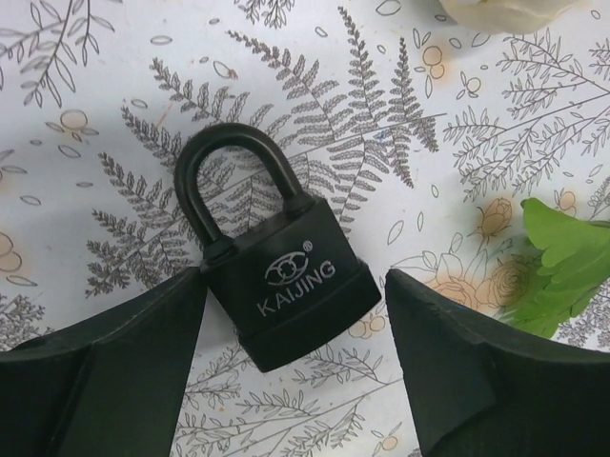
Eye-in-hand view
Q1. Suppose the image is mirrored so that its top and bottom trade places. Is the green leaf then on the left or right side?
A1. Right

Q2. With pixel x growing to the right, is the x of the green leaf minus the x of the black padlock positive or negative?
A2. Positive

